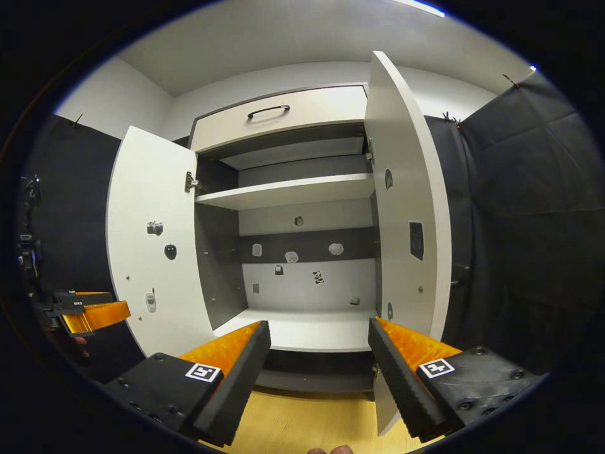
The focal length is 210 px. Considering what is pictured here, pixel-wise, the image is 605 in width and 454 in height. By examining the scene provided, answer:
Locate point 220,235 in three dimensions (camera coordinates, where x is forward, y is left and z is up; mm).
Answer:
(658, 285, -32)

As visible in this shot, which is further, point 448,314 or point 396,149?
point 448,314

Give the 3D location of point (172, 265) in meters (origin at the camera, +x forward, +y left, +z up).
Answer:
(0.391, 0.301, -0.098)

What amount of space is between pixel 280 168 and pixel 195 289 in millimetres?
576

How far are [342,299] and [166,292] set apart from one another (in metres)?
0.62

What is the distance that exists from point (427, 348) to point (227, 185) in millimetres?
759

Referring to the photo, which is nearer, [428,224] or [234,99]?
[428,224]

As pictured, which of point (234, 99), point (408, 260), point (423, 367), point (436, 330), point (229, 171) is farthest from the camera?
point (234, 99)

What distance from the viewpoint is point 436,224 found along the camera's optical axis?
0.14m

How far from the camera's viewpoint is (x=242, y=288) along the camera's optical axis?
78.2 cm

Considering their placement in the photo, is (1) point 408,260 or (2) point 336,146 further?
(2) point 336,146

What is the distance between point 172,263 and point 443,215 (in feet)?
1.64

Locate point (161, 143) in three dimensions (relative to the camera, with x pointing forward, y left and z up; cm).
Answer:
(34.3, 32.7, 21.8)

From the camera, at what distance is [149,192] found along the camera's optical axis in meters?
0.33

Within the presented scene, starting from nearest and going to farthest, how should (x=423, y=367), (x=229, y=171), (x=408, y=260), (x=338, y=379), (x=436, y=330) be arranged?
(x=423, y=367) → (x=436, y=330) → (x=408, y=260) → (x=338, y=379) → (x=229, y=171)

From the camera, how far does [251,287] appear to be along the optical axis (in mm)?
804

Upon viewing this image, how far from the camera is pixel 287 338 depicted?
517 millimetres

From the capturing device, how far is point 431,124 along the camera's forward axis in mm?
861

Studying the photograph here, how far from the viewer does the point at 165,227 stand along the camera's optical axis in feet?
1.24

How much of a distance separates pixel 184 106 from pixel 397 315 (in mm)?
1995

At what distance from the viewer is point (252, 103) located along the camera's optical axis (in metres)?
0.47

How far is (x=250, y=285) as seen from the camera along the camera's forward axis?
80.6 cm

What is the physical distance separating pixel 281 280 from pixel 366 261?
34.5cm
